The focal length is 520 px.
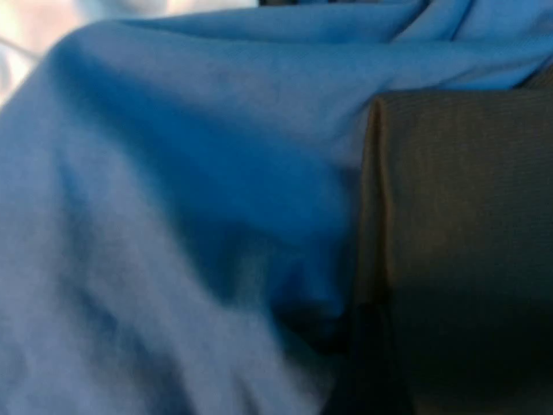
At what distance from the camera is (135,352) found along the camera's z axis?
10.6 centimetres

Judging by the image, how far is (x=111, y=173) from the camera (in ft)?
0.342

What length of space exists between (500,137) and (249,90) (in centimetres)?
6.3

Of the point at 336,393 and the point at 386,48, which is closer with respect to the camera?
the point at 336,393

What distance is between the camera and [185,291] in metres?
0.105

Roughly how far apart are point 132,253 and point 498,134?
0.295 ft

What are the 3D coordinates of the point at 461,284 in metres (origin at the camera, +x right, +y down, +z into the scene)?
(0.044, 0.018, 0.122)

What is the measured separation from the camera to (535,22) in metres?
0.131

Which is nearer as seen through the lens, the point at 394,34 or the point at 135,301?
the point at 135,301

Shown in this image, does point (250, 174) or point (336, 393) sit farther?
point (250, 174)

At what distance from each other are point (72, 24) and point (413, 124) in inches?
3.04

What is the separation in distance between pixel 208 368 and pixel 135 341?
0.016 metres

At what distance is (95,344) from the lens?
0.104m

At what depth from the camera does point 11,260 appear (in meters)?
0.105

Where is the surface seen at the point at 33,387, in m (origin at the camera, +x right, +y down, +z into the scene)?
(-0.048, 0.036, 0.106)

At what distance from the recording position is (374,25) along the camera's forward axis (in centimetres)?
12.5

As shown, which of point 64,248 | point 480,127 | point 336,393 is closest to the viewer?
point 336,393

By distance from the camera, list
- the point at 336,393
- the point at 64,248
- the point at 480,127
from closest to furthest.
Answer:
the point at 336,393 < the point at 64,248 < the point at 480,127

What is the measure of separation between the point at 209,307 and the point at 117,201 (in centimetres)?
2.8

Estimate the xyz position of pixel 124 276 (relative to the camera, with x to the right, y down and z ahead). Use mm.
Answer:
(-30, 14, 107)

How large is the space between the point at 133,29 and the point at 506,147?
0.293 feet

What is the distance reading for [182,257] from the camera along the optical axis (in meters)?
0.105

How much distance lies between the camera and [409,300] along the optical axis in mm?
122
